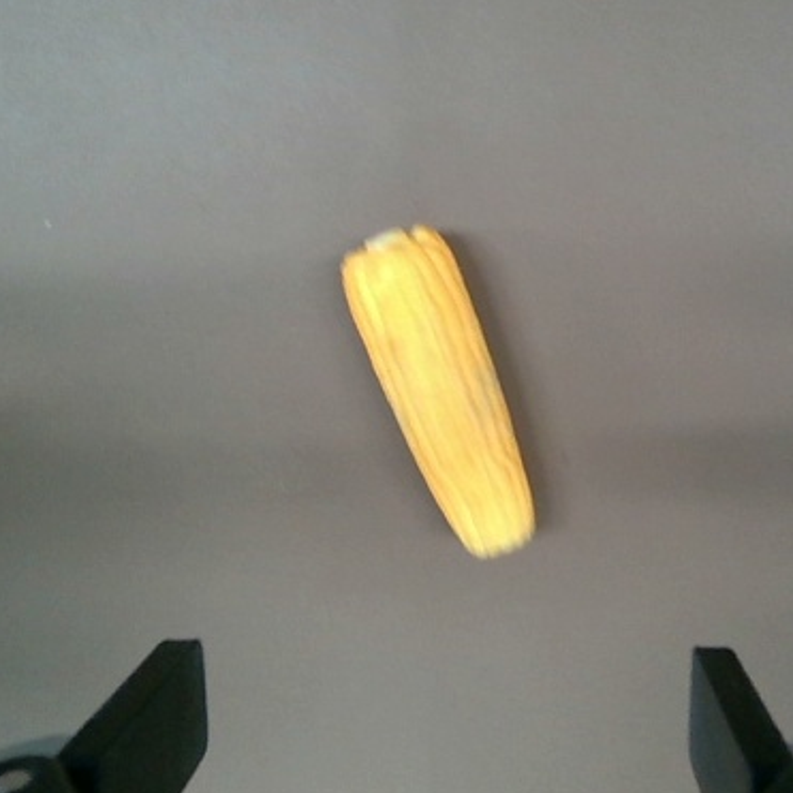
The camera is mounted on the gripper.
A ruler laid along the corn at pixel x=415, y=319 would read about 0.157 m.
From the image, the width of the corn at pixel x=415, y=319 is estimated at 0.047 m.
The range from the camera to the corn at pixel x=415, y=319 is 0.352 m.
